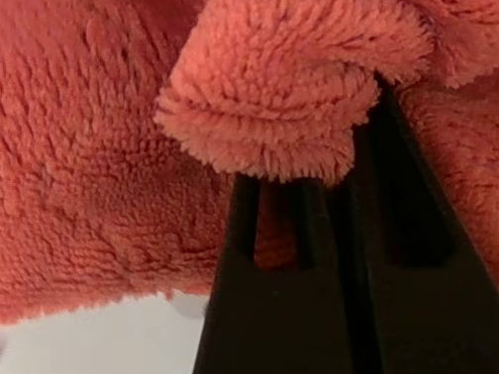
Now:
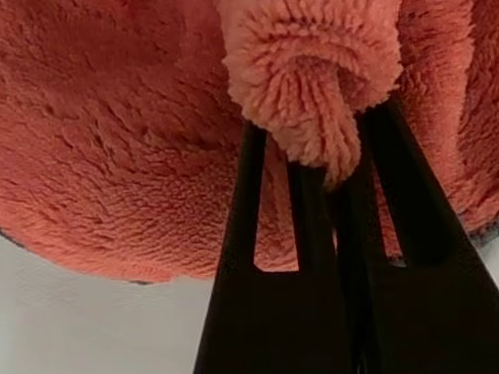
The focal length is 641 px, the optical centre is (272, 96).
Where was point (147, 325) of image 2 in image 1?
out of view
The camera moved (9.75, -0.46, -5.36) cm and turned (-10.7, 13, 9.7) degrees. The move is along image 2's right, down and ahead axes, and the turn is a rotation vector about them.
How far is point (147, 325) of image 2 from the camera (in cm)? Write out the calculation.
Match in image 1: out of view, so can't triangulate
Depth ≈ 20.8 cm
